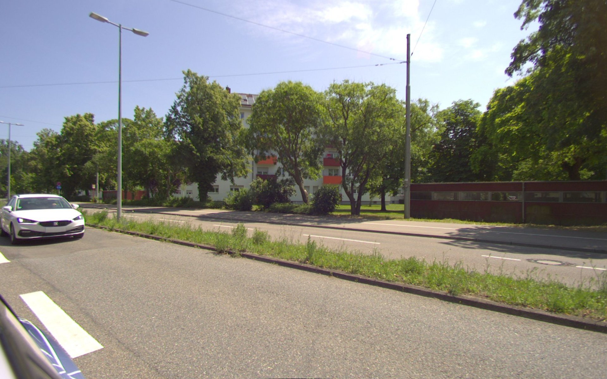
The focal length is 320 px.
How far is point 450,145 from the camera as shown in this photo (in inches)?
1118

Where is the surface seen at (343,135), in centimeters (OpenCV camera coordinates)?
(297, -339, 2088)

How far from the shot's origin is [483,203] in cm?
1789

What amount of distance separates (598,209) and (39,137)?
100 m

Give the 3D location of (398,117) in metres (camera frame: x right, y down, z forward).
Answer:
(6.03, -4.18, 19.17)

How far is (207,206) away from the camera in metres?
28.5

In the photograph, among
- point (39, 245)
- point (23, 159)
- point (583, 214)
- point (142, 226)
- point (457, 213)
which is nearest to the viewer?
point (39, 245)

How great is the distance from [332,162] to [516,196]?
33.1 meters

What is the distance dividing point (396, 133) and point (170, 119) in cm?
2128

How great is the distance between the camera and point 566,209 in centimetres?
1556

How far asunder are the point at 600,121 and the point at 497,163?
51.9ft

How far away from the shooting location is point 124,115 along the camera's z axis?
44.1 meters

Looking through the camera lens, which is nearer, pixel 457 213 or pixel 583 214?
pixel 583 214

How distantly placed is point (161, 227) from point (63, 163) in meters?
63.0

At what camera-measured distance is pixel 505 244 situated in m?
8.43

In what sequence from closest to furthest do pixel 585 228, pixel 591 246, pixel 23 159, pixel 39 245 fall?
pixel 39 245, pixel 591 246, pixel 585 228, pixel 23 159

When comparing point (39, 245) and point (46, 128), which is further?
point (46, 128)

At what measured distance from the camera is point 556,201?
51.8ft

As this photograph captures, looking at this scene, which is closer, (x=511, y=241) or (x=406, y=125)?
(x=511, y=241)

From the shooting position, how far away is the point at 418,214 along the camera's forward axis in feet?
55.7

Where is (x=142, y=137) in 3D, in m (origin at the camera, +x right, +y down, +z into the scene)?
(-18.42, -5.82, 37.15)

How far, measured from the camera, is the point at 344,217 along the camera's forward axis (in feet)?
53.8

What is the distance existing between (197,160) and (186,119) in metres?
4.24
